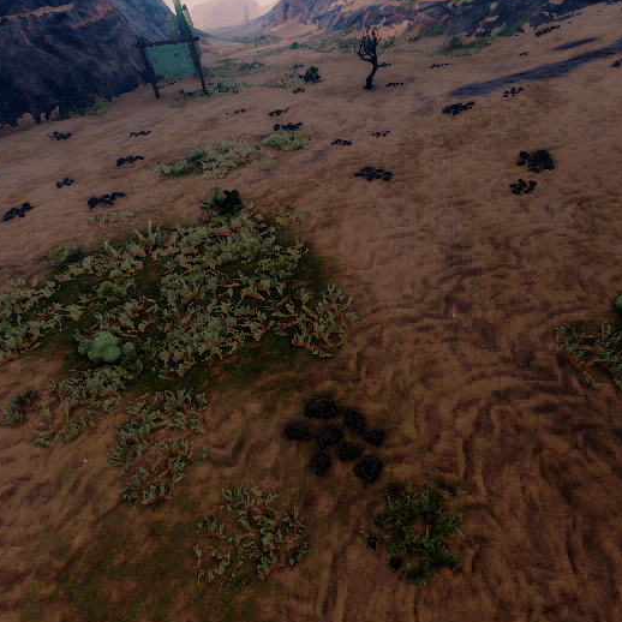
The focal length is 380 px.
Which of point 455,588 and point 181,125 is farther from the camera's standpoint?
point 181,125

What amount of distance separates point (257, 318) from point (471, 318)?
2547 millimetres

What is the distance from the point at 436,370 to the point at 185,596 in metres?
2.80

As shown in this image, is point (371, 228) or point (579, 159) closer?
point (371, 228)

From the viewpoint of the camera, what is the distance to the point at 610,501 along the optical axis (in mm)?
2816

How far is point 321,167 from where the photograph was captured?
330 inches

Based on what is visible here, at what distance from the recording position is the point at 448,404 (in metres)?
3.60

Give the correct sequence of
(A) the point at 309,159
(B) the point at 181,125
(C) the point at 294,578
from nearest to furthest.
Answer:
1. (C) the point at 294,578
2. (A) the point at 309,159
3. (B) the point at 181,125

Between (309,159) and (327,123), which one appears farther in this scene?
(327,123)

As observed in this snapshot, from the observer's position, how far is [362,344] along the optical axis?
432 centimetres

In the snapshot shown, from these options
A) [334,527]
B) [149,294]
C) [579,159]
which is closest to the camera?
[334,527]

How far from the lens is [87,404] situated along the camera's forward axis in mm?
4239

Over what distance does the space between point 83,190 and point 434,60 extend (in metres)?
15.1

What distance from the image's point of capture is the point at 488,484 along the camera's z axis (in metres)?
3.03

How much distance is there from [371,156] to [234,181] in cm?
311

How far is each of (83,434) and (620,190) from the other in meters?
8.22

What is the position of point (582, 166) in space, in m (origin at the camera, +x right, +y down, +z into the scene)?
(4.94, -2.64, 6.77)

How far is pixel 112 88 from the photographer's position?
1871cm

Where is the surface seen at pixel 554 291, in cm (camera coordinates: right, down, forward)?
(292, -25, 455)

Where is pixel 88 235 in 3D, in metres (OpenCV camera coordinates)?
(-4.21, -1.44, 7.30)

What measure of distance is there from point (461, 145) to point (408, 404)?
6801mm

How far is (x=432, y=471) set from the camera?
3.16 m

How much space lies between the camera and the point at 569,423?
3297 mm
